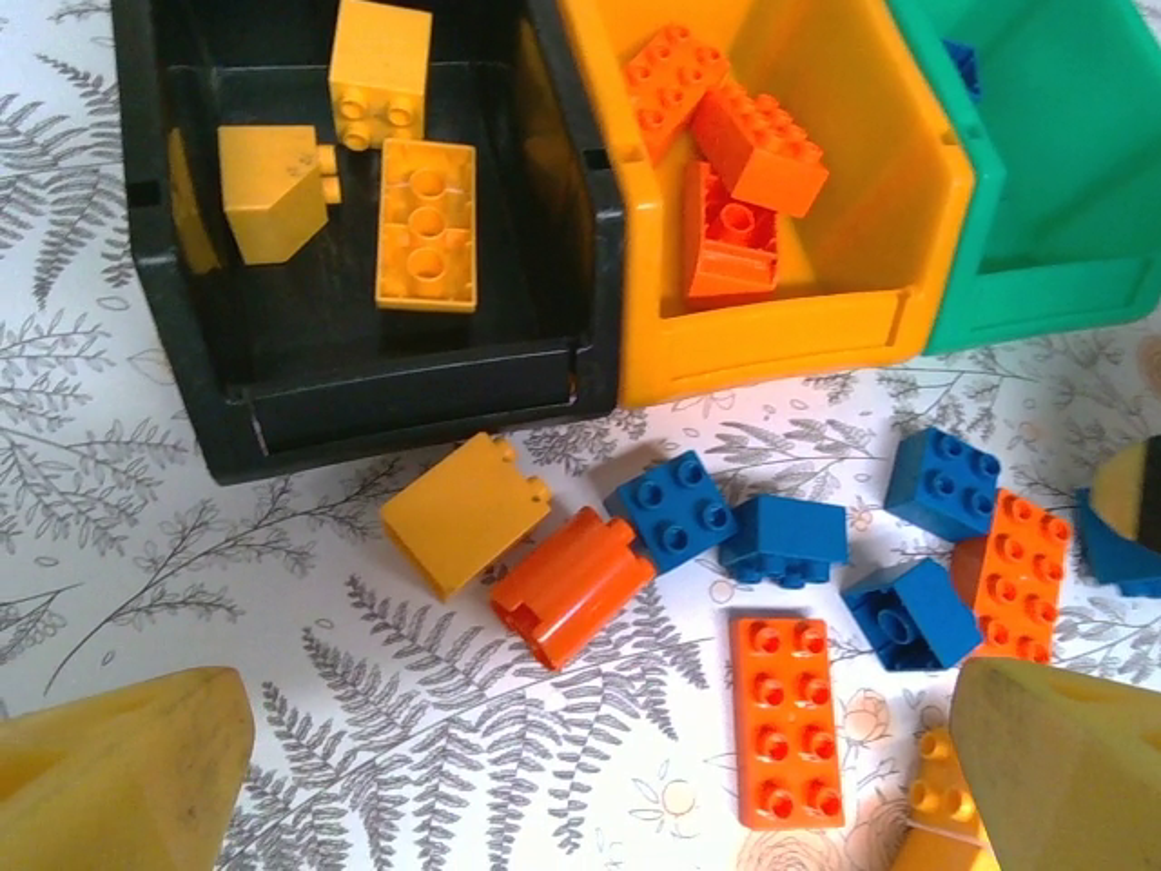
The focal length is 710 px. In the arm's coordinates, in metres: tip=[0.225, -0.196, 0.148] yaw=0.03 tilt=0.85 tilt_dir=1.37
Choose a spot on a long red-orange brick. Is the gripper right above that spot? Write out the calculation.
Long red-orange brick: pixel (790, 717)
Where the gripper would land: (489, 703)
Error right in the image ≈ 0.095 m
Error up in the image ≈ -0.005 m
Image right, in the arm's axes = (cos(yaw), sin(yaw)) = (cos(0.03), sin(0.03)) = (1.000, 0.030)
Image up, in the arm's axes = (-sin(yaw), cos(yaw)) = (-0.030, 1.000)
Move = error right * image right + error up * image up = 0.095 * (1.000, 0.030) + (-0.005) * (-0.030, 1.000) = (0.095, -0.002) m
Target = tip + move = (0.225, -0.196) + (0.095, -0.002) = (0.320, -0.198) m
Length of the move = sqrt(0.095^2 + (-0.002)^2) = 0.095 m
Lined up (within 0.02 m)? 0.095 >= 0.02, so no
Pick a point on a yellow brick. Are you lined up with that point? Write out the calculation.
Yellow brick: pixel (467, 514)
Where the gripper would land: (489, 703)
Error right in the image ≈ -0.011 m
Error up in the image ≈ 0.051 m
Image right, in the arm's axes = (cos(yaw), sin(yaw)) = (cos(0.03), sin(0.03)) = (1.000, 0.030)
Image up, in the arm's axes = (-sin(yaw), cos(yaw)) = (-0.030, 1.000)
Move = error right * image right + error up * image up = -0.011 * (1.000, 0.030) + 0.051 * (-0.030, 1.000) = (-0.013, 0.051) m
Target = tip + move = (0.225, -0.196) + (-0.013, 0.051) = (0.212, -0.145) m
Length of the move = sqrt((-0.013)^2 + 0.051^2) = 0.053 m
Lined up (within 0.02 m)? 0.053 >= 0.02, so no
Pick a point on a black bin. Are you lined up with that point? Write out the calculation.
Black bin: pixel (401, 389)
Where the gripper would land: (489, 703)
Error right in the image ≈ -0.032 m
Error up in the image ≈ 0.084 m
Image right, in the arm's axes = (cos(yaw), sin(yaw)) = (cos(0.03), sin(0.03)) = (1.000, 0.030)
Image up, in the arm's axes = (-sin(yaw), cos(yaw)) = (-0.030, 1.000)
Move = error right * image right + error up * image up = -0.032 * (1.000, 0.030) + 0.084 * (-0.030, 1.000) = (-0.035, 0.083) m
Target = tip + move = (0.225, -0.196) + (-0.035, 0.083) = (0.190, -0.113) m
Length of the move = sqrt((-0.035)^2 + 0.083^2) = 0.090 m
Lined up (within 0.02 m)? 0.090 >= 0.02, so no
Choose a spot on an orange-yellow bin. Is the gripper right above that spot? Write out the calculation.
Orange-yellow bin: pixel (762, 347)
Where the gripper would land: (489, 703)
Error right in the image ≈ 0.082 m
Error up in the image ≈ 0.110 m
Image right, in the arm's axes = (cos(yaw), sin(yaw)) = (cos(0.03), sin(0.03)) = (1.000, 0.030)
Image up, in the arm's axes = (-sin(yaw), cos(yaw)) = (-0.030, 1.000)
Move = error right * image right + error up * image up = 0.082 * (1.000, 0.030) + 0.110 * (-0.030, 1.000) = (0.079, 0.112) m
Target = tip + move = (0.225, -0.196) + (0.079, 0.112) = (0.304, -0.084) m
Length of the move = sqrt(0.079^2 + 0.112^2) = 0.137 m
Lined up (within 0.02 m)? 0.137 >= 0.02, so no
